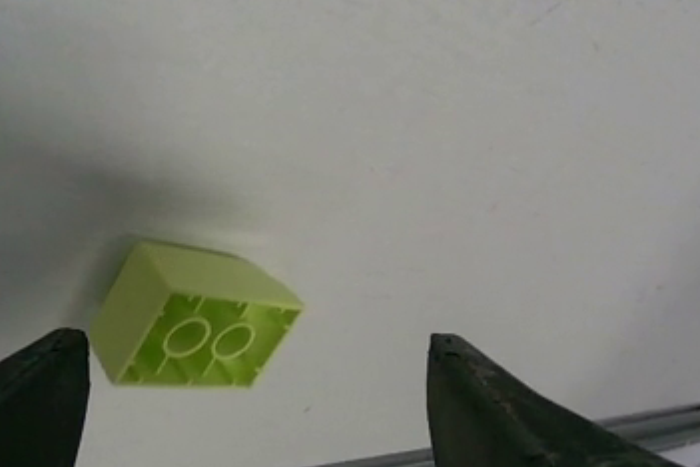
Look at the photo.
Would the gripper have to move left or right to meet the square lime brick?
left
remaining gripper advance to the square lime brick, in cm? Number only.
3.0
